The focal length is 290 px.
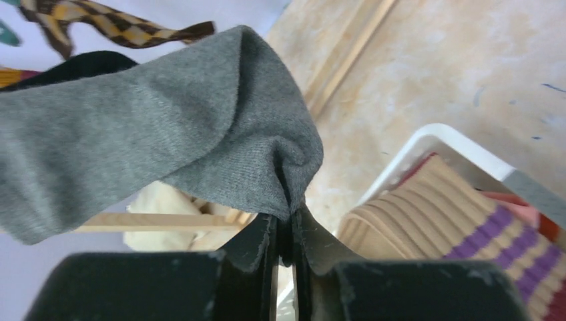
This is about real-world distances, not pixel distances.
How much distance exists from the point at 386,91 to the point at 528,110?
13.8 cm

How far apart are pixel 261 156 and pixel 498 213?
164mm

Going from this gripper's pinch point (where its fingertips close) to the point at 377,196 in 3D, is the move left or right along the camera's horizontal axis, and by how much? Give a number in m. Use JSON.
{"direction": "right", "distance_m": 0.075}

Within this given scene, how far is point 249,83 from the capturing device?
0.12 m

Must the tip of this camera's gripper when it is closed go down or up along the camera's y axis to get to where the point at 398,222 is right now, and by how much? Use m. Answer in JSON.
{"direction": "down", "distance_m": 0.024}

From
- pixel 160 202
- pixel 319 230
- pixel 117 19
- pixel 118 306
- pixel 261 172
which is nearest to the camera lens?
pixel 118 306

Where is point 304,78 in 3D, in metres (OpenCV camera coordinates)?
(0.027, -0.128, 0.451)

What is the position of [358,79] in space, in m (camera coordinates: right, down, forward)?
(0.091, -0.105, 0.372)

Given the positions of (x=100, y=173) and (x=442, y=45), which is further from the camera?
(x=442, y=45)

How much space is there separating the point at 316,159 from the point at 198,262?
9.5 cm

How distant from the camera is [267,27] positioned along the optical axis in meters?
0.57

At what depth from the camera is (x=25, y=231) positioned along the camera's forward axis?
0.411ft

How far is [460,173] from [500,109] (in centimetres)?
8.9

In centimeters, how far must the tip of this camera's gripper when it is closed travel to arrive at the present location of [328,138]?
26.0

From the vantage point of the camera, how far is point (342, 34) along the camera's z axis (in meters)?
0.34

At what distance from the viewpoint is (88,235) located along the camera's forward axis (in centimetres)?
64.5

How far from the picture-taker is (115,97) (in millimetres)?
116

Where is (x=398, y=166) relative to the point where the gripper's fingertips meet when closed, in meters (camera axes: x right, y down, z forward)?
(0.088, -0.014, 0.080)

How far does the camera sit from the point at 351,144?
14.42 inches

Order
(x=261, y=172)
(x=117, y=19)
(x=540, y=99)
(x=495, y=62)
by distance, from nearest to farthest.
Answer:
(x=261, y=172) → (x=540, y=99) → (x=495, y=62) → (x=117, y=19)

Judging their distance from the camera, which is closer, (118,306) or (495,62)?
(118,306)

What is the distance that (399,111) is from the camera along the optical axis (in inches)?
12.63

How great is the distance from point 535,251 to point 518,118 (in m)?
0.11

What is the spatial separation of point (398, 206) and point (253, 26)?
0.50 metres

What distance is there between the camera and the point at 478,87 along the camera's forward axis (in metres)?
0.26

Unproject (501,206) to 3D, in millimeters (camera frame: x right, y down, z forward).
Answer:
(138, 30, 185)
